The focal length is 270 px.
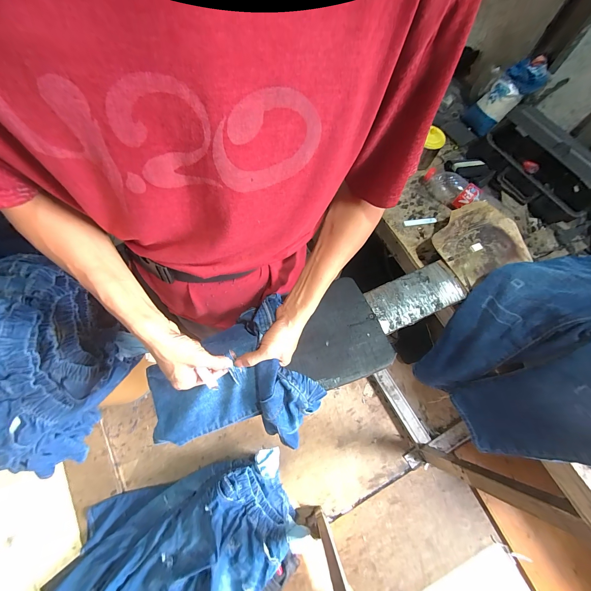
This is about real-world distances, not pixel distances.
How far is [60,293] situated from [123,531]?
1.11 meters

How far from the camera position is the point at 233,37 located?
0.535ft

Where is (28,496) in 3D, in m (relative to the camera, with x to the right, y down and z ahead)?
(-1.226, 0.921, 1.232)

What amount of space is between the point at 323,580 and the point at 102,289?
1.41 meters

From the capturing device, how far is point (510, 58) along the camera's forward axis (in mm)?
779

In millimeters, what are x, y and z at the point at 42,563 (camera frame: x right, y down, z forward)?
(-1069, 1133, 1136)

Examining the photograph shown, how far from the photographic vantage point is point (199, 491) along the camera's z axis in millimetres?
1135

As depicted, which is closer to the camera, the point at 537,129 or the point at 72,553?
the point at 537,129

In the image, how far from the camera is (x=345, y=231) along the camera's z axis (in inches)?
15.92

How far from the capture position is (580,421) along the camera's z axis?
0.43 meters

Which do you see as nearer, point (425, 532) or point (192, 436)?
point (192, 436)

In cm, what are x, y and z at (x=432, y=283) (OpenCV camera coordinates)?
(28.8, -2.4, 56.4)

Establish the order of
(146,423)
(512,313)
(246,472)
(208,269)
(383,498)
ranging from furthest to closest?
(146,423), (383,498), (246,472), (512,313), (208,269)

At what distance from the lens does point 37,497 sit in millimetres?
1244

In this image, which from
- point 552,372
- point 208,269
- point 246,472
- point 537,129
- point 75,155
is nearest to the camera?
point 75,155

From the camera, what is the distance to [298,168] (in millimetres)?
263

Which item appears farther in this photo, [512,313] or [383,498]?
[383,498]

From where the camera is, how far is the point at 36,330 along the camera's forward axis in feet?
1.89

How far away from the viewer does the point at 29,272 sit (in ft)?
2.05

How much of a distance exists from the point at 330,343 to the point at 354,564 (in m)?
1.22

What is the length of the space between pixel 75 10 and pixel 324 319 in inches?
18.70

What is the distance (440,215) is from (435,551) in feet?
4.58

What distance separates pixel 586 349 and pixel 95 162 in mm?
639
